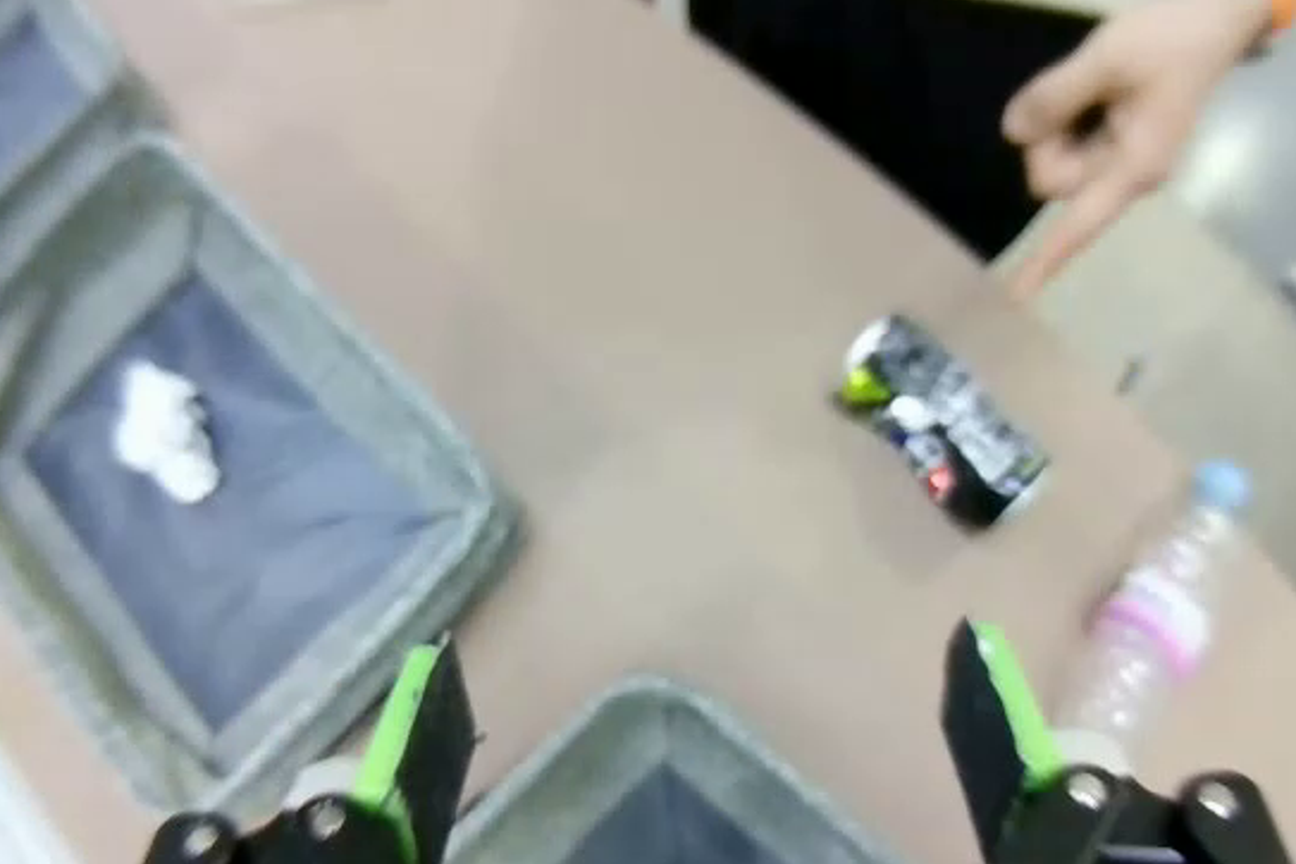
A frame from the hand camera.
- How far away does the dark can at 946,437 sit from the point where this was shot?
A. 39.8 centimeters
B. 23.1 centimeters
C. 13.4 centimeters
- A.
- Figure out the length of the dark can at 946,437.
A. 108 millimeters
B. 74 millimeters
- A.
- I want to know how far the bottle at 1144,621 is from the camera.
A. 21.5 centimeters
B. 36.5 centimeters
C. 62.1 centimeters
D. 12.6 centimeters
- B.
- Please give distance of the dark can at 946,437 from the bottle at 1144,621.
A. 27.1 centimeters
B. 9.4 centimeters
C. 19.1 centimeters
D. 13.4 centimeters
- D.
